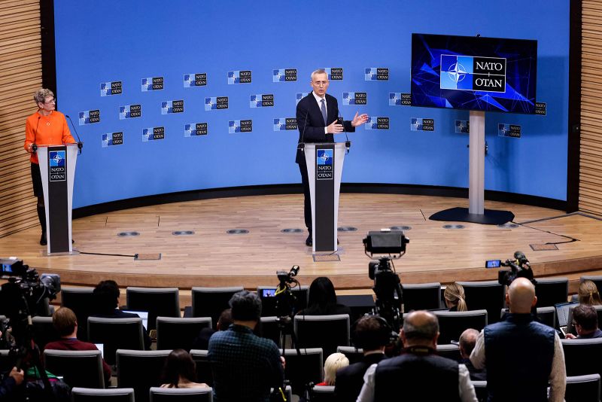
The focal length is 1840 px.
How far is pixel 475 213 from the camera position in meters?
21.7

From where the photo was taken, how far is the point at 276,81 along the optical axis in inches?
966

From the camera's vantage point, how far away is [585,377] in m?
10.3

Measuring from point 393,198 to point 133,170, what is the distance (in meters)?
3.51

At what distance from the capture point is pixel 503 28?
2312 cm

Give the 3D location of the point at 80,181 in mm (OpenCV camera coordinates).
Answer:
(-2670, -241, 22250)

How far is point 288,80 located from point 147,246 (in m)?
5.79

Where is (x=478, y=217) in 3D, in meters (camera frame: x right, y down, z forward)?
(2.08, 0.19, 21.52)

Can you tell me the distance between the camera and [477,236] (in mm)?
19906

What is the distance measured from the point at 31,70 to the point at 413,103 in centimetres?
453

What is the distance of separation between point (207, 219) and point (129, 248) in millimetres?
2933

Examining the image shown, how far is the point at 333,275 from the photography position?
55.3 feet

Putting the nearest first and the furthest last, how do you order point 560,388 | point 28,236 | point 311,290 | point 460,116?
point 560,388 → point 311,290 → point 28,236 → point 460,116

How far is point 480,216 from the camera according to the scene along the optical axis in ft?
70.8

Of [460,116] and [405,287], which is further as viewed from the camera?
[460,116]

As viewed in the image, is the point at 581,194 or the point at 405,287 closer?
the point at 405,287

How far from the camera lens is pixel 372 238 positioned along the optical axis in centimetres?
1045

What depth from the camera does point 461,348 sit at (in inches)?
423

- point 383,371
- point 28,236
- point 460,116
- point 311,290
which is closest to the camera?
point 383,371

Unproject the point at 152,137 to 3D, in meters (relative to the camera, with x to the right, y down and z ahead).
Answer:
(-1.91, -0.82, 23.61)

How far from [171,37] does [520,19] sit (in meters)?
4.42

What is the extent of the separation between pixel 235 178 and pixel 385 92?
231 centimetres

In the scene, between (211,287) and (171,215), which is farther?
(171,215)
